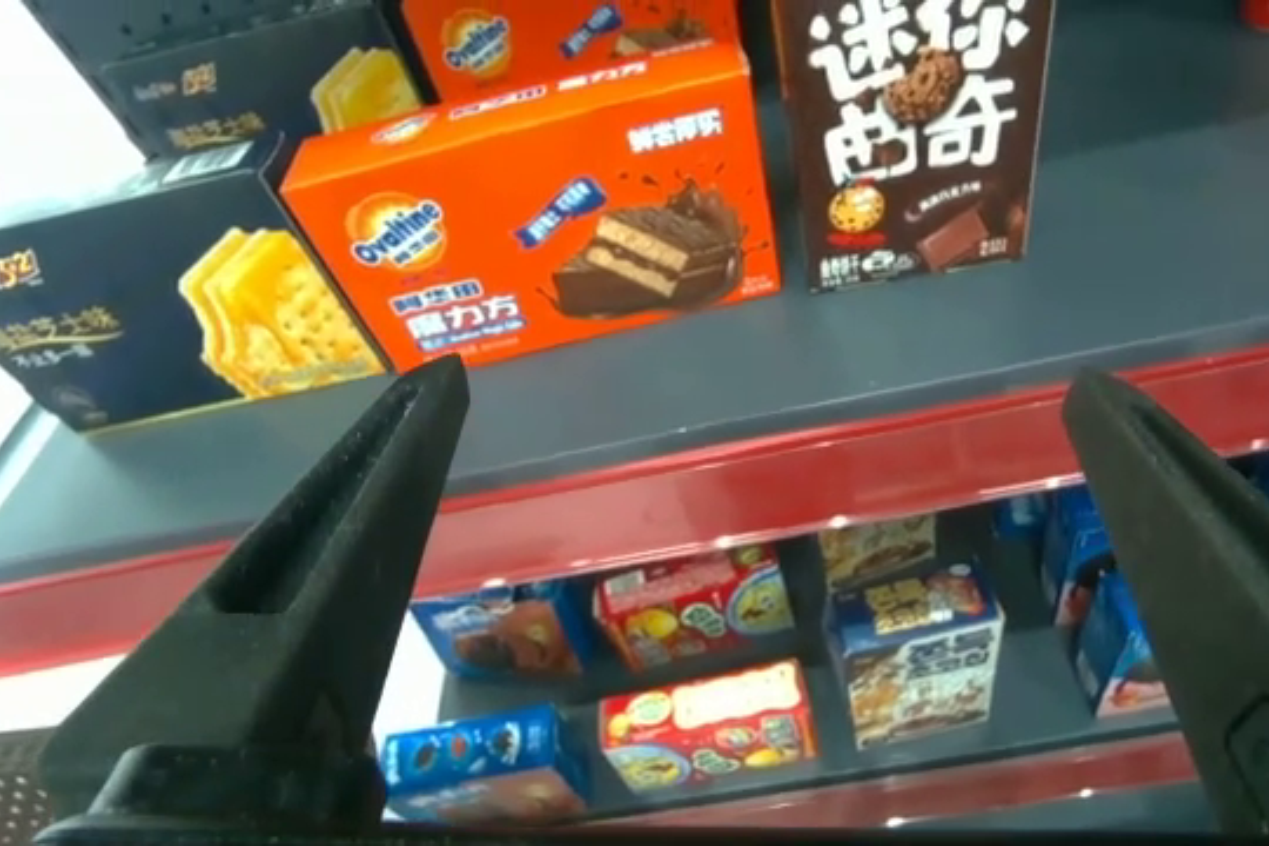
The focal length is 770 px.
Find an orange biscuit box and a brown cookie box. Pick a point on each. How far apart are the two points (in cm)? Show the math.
Orange biscuit box: at (541, 224), depth ≈ 29.5 cm
Brown cookie box: at (917, 130), depth ≈ 27.9 cm
Difference in the image plane ≈ 14.4 cm
Depth difference = 29.5 − 27.9 = 1.6 cm
Total distance = √(difference in the image plane² + depth difference²) = √(14.4² + 1.6²) = 14.5 cm
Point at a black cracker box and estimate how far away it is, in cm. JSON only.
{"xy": [144, 306], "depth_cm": 32.1}
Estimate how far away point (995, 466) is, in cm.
28.6
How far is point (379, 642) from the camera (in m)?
0.094
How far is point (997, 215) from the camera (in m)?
0.308
